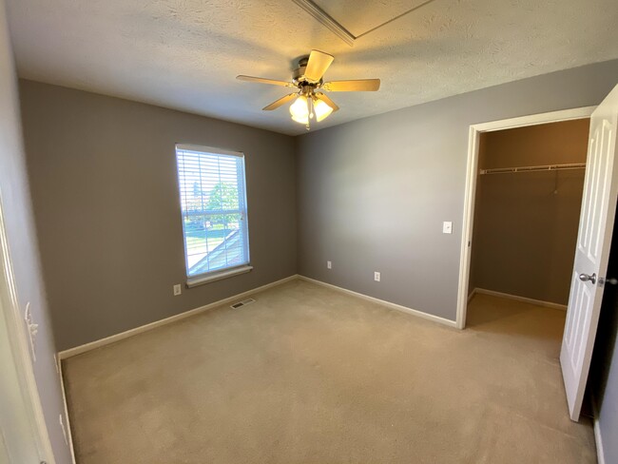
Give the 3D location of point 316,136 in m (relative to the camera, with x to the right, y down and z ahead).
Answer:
(0.10, -1.39, 3.79)

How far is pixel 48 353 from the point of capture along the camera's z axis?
1299mm

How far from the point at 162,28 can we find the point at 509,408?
10.4ft

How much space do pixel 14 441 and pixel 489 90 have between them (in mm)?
3333

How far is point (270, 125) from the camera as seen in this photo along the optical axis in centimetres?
343

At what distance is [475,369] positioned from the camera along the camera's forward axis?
2109 millimetres

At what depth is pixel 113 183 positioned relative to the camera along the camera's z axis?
2.48m

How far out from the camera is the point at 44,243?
2.14 metres

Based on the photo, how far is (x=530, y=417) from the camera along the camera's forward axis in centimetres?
165

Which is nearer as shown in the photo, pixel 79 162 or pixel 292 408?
pixel 292 408

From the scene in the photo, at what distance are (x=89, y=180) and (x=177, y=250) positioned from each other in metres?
1.04

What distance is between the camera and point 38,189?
2.10 metres

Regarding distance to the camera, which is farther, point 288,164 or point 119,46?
point 288,164

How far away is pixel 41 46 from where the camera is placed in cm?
160

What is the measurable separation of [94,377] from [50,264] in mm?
1007

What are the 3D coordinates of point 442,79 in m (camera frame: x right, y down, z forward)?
(1.11, -1.27, 2.17)

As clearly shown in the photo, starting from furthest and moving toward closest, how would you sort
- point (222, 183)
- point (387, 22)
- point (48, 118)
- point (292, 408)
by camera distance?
1. point (222, 183)
2. point (48, 118)
3. point (292, 408)
4. point (387, 22)

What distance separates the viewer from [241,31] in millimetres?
1498

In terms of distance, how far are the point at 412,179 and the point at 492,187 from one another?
1480 millimetres

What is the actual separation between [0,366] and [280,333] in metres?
2.38

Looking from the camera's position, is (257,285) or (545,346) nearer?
(545,346)

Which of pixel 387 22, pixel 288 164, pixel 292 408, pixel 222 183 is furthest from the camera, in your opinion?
pixel 288 164

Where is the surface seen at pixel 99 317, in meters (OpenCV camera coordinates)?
(-2.00, 0.81, 2.47)
